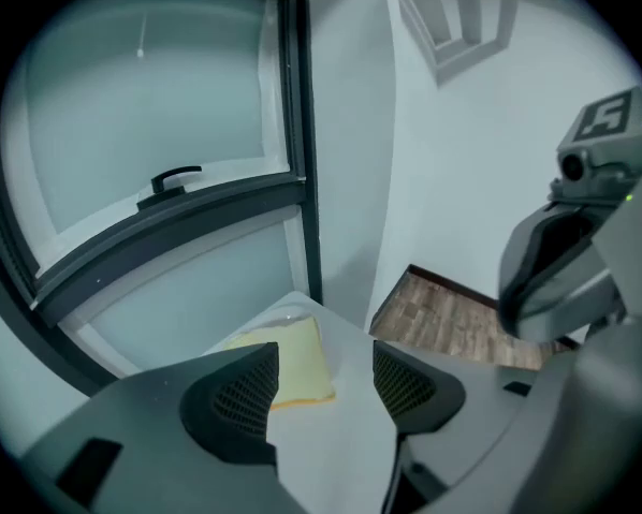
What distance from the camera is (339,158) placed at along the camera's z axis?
43.2 cm

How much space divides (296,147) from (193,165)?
29.9 centimetres

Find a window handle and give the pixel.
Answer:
(160, 184)

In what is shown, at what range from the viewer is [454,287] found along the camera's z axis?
3.955ft

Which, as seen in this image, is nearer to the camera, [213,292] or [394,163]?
[394,163]

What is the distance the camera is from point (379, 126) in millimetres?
321

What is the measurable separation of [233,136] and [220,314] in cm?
58.9

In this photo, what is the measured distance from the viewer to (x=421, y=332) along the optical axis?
3.179 feet

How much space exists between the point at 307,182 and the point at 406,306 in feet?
3.730

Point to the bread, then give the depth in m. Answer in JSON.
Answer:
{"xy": [297, 362], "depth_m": 0.191}

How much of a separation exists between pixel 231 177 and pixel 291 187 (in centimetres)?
18.8

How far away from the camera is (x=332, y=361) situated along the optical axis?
0.201 m

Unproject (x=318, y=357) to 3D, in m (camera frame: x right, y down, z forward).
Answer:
(-0.004, 0.135, 0.195)

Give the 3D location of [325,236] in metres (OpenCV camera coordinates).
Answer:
(0.018, -0.078, 0.612)

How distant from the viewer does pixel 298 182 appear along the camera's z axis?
518 millimetres

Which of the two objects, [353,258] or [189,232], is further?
[353,258]

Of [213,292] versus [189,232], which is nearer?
[189,232]

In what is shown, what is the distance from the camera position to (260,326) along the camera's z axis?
239mm

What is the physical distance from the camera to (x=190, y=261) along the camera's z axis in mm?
399
